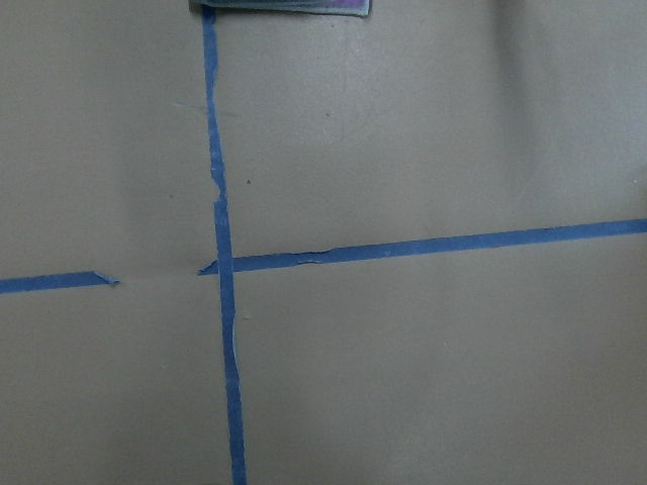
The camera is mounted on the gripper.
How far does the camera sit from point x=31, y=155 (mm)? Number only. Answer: 331
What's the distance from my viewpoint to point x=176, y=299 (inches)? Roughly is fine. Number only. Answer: 13
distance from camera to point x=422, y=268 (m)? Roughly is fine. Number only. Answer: 0.33
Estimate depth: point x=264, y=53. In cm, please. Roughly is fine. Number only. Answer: 34
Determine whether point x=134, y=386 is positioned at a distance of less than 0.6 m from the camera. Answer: Yes.
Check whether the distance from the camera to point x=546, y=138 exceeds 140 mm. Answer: Yes.
